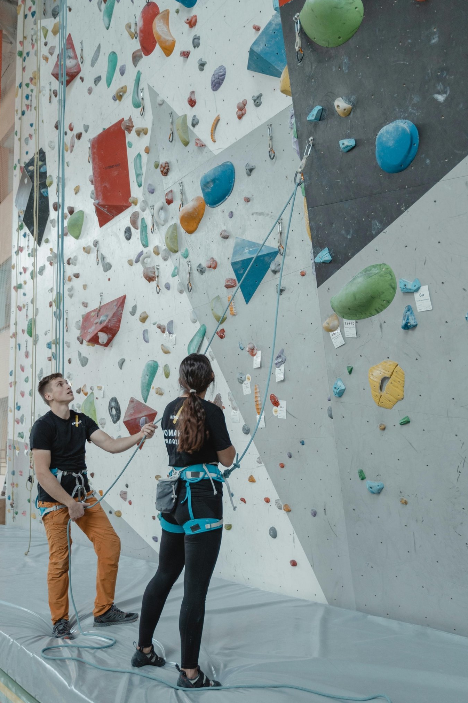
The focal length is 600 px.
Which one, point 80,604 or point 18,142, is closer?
point 80,604

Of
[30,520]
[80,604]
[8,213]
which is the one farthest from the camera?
[8,213]

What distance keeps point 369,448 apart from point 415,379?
0.37 m

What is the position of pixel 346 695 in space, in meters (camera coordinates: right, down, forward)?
(0.32, 0.99, 1.74)

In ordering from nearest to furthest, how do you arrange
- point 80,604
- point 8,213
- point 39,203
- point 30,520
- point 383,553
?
point 383,553, point 80,604, point 30,520, point 39,203, point 8,213

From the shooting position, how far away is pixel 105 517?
8.73 ft

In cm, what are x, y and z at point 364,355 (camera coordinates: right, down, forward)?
(55, 2, 253)

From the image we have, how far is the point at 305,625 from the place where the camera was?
2442mm

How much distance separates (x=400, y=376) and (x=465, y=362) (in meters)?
0.27

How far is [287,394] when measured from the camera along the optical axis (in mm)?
2913

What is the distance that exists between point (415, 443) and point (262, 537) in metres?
1.07

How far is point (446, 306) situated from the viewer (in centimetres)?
226

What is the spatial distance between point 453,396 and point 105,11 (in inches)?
155

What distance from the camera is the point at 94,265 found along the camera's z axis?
15.3 feet

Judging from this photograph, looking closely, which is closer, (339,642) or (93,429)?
(339,642)

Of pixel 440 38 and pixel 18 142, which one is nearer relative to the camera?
pixel 440 38

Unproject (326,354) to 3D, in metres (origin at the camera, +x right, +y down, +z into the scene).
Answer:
(0.41, 0.01, 2.68)

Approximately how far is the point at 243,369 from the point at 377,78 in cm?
150

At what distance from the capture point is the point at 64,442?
8.32ft

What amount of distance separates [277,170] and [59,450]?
166 cm

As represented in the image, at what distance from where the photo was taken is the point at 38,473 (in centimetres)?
244

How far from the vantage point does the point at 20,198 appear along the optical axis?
6.16 m

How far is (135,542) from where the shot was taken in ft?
13.4
